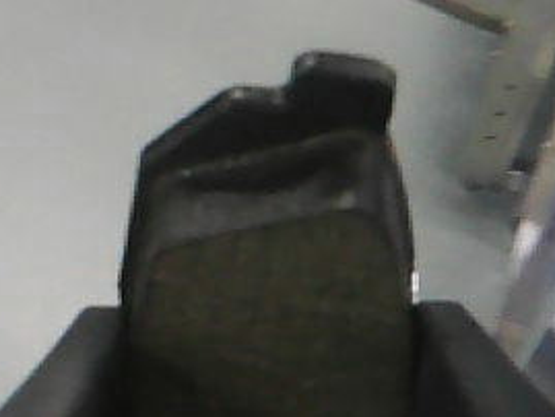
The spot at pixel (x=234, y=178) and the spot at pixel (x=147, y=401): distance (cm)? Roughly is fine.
3cm
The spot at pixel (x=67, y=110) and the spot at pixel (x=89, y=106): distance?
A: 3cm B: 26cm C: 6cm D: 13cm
A
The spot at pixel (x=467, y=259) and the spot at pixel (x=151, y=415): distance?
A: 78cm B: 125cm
B
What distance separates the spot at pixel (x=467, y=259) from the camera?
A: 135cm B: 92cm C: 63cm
A
